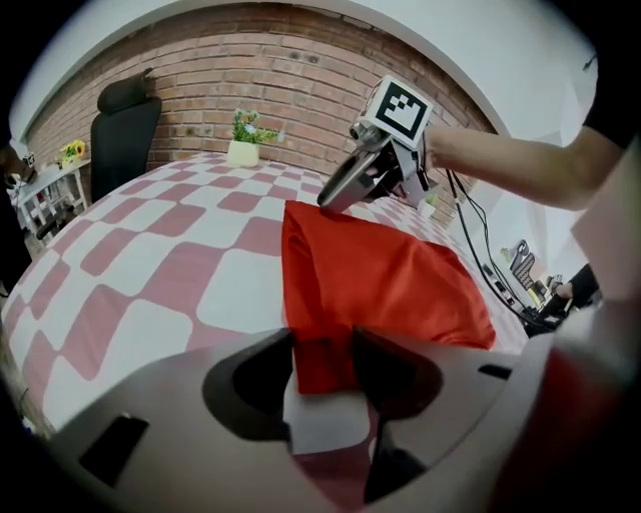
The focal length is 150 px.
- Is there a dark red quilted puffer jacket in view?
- no
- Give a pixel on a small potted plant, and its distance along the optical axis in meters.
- (244,150), 0.380 metres
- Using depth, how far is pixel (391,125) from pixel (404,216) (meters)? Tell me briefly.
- Straight line: 0.463 metres.
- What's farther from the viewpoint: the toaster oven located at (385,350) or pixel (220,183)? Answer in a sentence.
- I can't see the toaster oven here.
